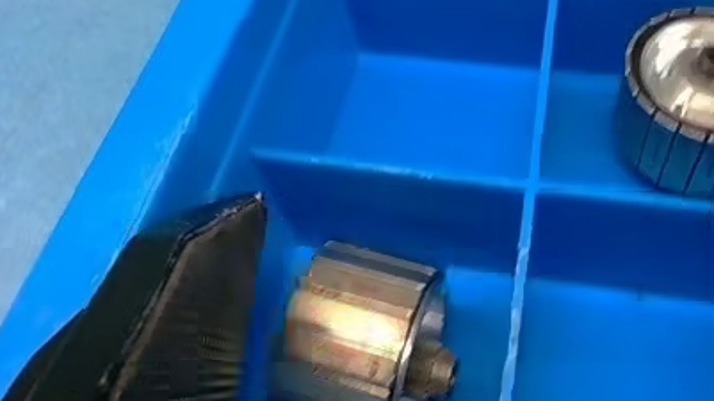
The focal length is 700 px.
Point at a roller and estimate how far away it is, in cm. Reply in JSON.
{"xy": [358, 351], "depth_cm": 11.3}
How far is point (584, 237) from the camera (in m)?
0.128
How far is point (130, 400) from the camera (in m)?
0.062
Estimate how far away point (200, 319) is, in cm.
7.6
